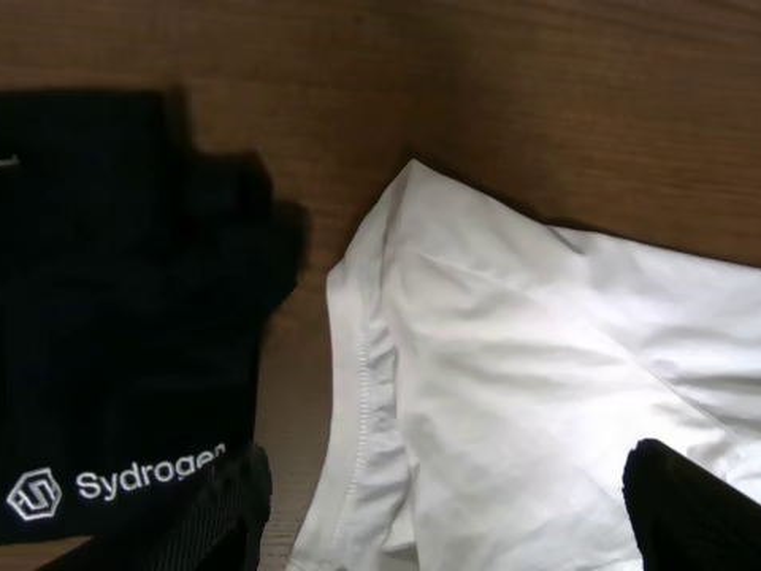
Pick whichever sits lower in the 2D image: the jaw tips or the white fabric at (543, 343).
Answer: In the 2D image, the jaw tips appear lower than the white fabric at (543, 343).
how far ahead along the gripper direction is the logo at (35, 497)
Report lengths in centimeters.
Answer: The logo at (35, 497): 8.6 cm.
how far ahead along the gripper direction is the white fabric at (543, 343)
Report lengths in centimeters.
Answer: The white fabric at (543, 343): 17.9 cm.
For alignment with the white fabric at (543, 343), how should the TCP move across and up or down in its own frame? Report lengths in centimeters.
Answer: The sideways and vertical offset from the gripper's axis to the white fabric at (543, 343) is 5.4 cm to the right and 8.7 cm down.
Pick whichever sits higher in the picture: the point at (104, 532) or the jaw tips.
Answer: The jaw tips are higher in the picture.
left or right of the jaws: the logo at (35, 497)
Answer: Looks like left.
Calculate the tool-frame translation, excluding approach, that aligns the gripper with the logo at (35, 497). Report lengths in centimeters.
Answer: In the tool frame, pointing the fingers straight at the logo at (35, 497) calls for a shift of 17.8 cm to the left and 10.7 cm down.
